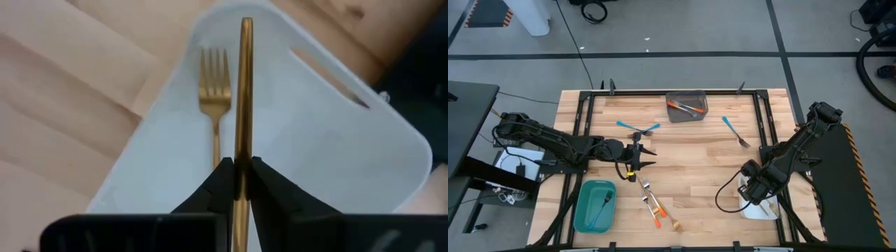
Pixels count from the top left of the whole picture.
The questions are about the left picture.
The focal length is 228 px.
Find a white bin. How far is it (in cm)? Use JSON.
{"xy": [329, 133], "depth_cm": 19.1}
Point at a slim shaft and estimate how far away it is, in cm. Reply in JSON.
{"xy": [244, 150], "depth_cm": 10.0}
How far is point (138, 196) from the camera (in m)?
0.20
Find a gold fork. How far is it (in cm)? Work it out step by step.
Location: (215, 77)
Opposite edges: (200, 108), (229, 108)
Size in pixels = 229 − 200 = 29 px
Physical size ≈ 2.2 cm
Distance = focal length × physical size / size in pixels = 228 × 2.2 / 29 = 17.3 cm
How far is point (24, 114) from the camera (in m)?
0.17
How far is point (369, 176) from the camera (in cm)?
20.3
